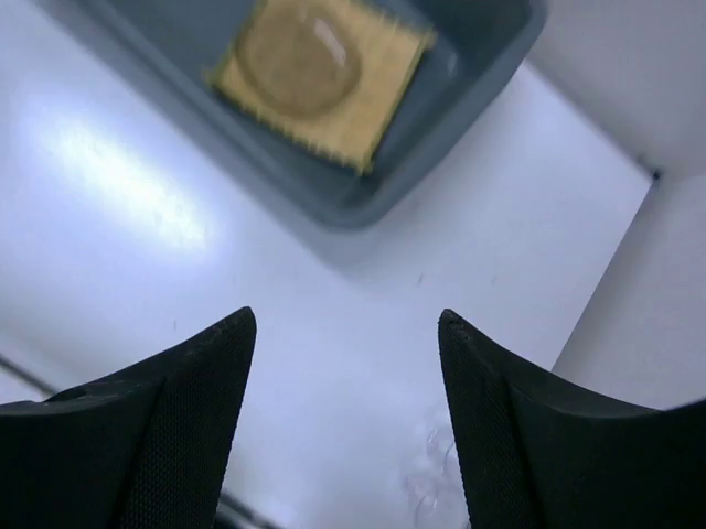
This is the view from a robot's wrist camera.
<question>What depth does the camera see the spot at (x=213, y=431) at? Use metres.</question>
<answer>Approx. 0.107 m.</answer>
<question>Find the distance between the spot at (x=47, y=211) and the camera. Use metres.</question>
<answer>Approx. 0.445 m.</answer>
<question>Estimate how far the spot at (x=210, y=302) lies from the spot at (x=47, y=211) in the physical scene. Use metres.</question>
<answer>Approx. 0.189 m.</answer>
<question>So how far away from us is the spot at (x=210, y=302) in this picture? Use metres.</question>
<answer>Approx. 0.481 m.</answer>
<question>At what distance from the camera does the spot at (x=366, y=187) appear? Use metres.</question>
<answer>Approx. 0.496 m.</answer>
<question>What's the camera depth reading for the spot at (x=466, y=279)? Use metres.</question>
<answer>Approx. 0.562 m.</answer>
<question>please estimate depth for the spot at (x=142, y=108)
Use metres.</question>
<answer>Approx. 0.472 m.</answer>
